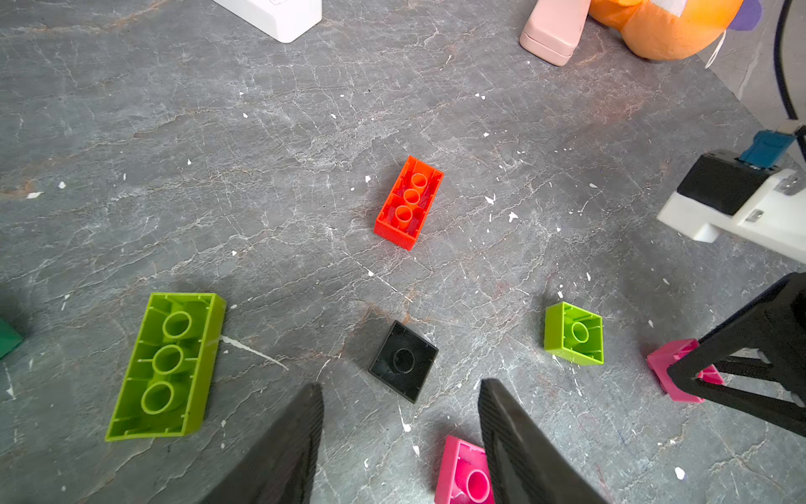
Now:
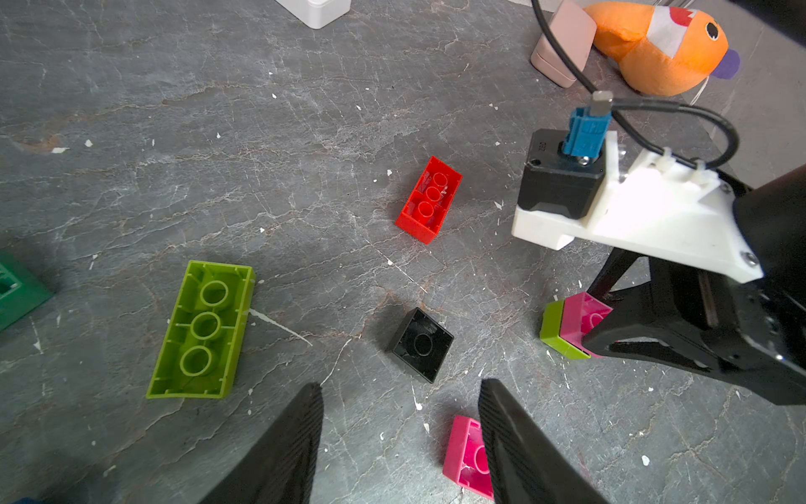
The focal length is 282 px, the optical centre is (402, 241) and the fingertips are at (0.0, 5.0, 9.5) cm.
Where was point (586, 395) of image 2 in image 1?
[602, 402]
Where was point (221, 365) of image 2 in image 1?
[187, 399]
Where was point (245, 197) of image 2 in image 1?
[216, 221]
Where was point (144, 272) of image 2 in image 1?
[115, 308]
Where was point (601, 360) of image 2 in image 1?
[618, 360]
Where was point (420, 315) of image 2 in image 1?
[400, 328]
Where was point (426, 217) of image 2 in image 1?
[404, 222]
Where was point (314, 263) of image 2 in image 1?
[289, 282]
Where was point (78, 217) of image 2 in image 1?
[51, 259]
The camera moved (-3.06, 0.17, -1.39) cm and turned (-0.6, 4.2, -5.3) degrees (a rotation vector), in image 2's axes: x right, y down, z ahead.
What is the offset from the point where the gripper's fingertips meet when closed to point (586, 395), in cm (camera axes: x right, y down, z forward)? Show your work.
Match in image 1: (602, 402)
Lens distortion: small
Corrected for the turn = (602, 402) rotated by (0.6, -4.2, 5.3) degrees = (557, 407)
Disparity in x = 557 - 586 = -29 px
Pixels from centre = 557 - 402 = 155 px
Depth = (focal length · move right - pixels from centre · move ahead) / disparity = (282 · (-3.06) - 155 · (-1.39)) / (-29) = (-862.92 - (-215.45)) / (-29) = -647.47 / (-29) = 22.3 cm
Right of the camera ≈ 14.6 cm
Down from the camera ≈ 11.5 cm
From the fingertips = (right, down, depth) - fingertips = (14.6, 11.5, 22.3) - (0.0, 5.0, 9.5) = (14.6, 6.5, 12.8) cm
Between the fingers? no
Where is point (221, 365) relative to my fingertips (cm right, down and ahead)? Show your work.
Match in image 1: (187, 399)
Lens distortion: small
Corrected for the turn = (187, 399) rotated by (0.6, -4.2, 5.3) degrees = (139, 382)
Disparity in x = 139 - 221 = -82 px
Pixels from centre = 139 - 402 = -263 px
Depth = (focal length · move right - pixels from centre · move ahead) / disparity = (282 · (-3.06) - (-263) · (-1.39)) / (-82) = (-862.92 - 365.57) / (-82) = -1228.49 / (-82) = 15.0 cm
Right of the camera ≈ -9.7 cm
Down from the camera ≈ 6.2 cm
From the fingertips = (right, down, depth) - fingertips = (-9.7, 6.2, 15.0) - (0.0, 5.0, 9.5) = (-9.7, 1.2, 5.5) cm
Between the fingers? no
